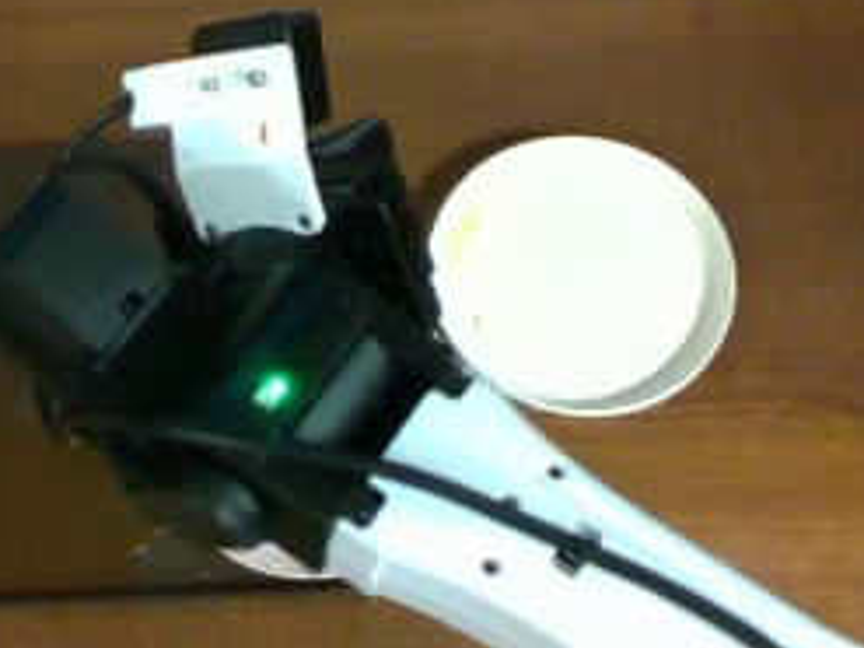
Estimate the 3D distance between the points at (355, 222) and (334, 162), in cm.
3.3
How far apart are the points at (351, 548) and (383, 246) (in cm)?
15.6
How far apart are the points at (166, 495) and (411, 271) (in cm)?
15.9
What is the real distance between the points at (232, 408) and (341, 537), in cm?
4.8
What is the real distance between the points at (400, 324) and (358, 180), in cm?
12.7
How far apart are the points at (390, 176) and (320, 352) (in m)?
0.137
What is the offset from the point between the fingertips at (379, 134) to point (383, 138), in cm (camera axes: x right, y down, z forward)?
0.0, 0.3, -1.0
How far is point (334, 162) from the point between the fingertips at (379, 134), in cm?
8.1
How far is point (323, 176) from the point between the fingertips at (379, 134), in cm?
9.0
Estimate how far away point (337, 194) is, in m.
0.582
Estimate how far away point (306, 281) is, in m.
0.477
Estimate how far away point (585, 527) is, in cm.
44.2
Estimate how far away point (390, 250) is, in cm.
58.1
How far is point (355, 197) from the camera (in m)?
0.576
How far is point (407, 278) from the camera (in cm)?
58.7
